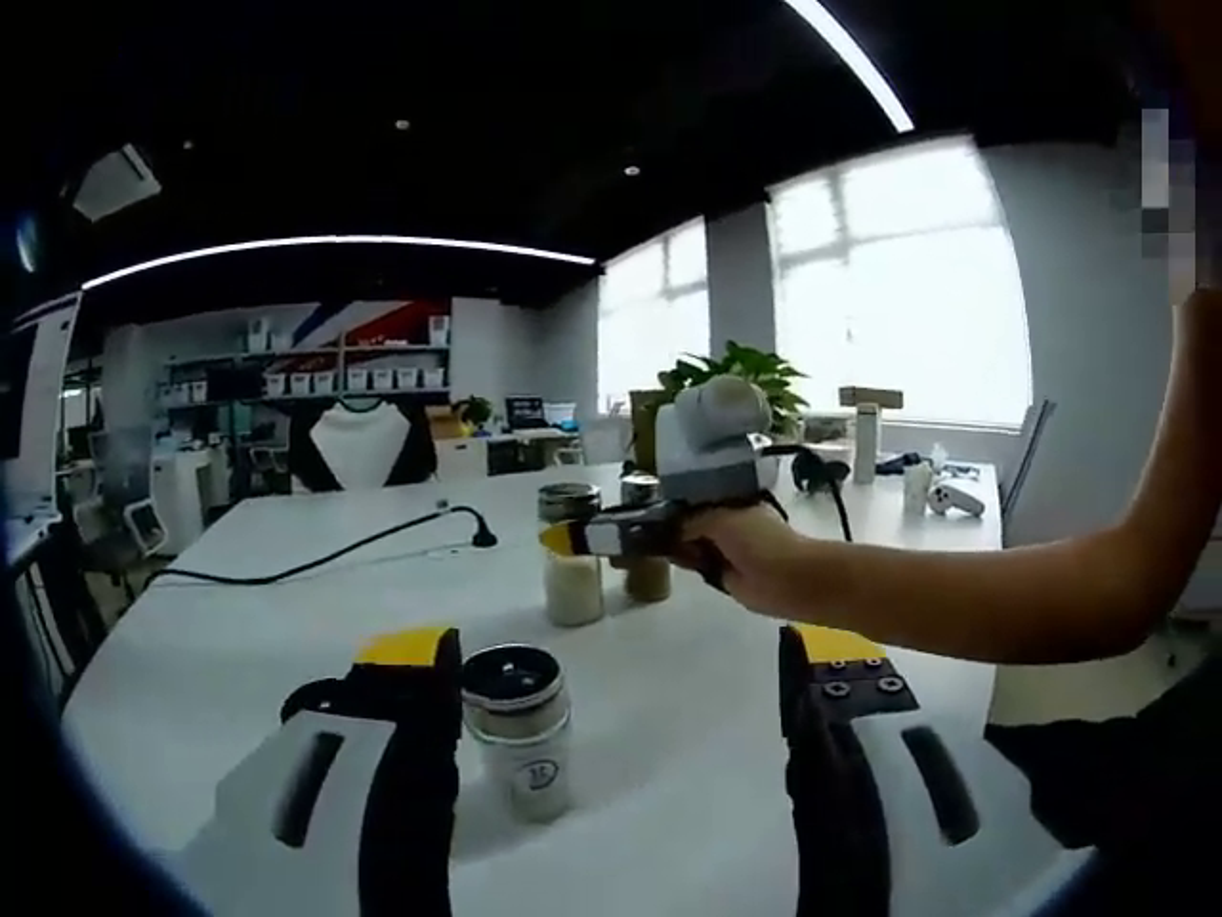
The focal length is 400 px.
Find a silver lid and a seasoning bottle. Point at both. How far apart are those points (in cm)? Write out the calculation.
Silver lid: pixel (562, 501), depth ≈ 32.8 cm
Seasoning bottle: pixel (569, 577), depth ≈ 33.3 cm
Difference across the image ≈ 6.7 cm
Depth difference = 33.3 - 32.8 = 0.5 cm
Straight-line distance = √(difference across the image² + depth difference²) = √(6.7² + 0.5²) = 6.7 cm
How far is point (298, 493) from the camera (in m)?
0.808
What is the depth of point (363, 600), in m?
0.340
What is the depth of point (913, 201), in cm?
155.2
